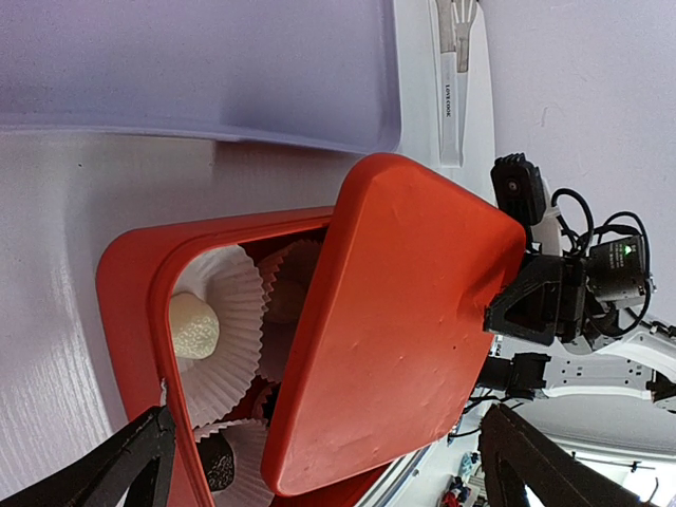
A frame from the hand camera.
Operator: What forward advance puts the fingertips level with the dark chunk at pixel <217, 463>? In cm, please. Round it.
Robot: 3 cm more.
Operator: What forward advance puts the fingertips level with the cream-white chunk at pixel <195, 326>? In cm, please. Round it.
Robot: 5 cm more.
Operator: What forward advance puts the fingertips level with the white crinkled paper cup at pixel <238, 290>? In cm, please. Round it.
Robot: 7 cm more.
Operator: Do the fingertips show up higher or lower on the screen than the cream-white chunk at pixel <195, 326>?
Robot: In the photo, the fingertips appear lower than the cream-white chunk at pixel <195, 326>.
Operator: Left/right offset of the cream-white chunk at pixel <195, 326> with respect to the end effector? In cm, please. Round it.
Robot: Probably 6 cm left.
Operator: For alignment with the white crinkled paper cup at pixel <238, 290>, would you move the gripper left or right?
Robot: That's left.
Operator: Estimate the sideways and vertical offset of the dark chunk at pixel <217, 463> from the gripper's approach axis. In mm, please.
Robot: Go 57 mm left and 79 mm down.
